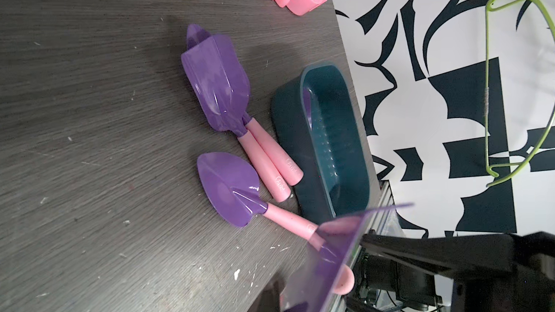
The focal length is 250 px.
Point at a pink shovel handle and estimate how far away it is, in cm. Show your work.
Location: (287, 167)
Opposite edges: (250, 120), (298, 182)
Apparent size = sqrt((298 - 250)**2 + (182 - 120)**2) = 78 px
Physical size ~ 10.1 cm
Depth = focal length * physical size / apparent size = 250 * 10.1 / 78 = 32.4 cm
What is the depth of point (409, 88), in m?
0.650
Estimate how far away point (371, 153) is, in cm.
76.0
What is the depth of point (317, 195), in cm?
34.8
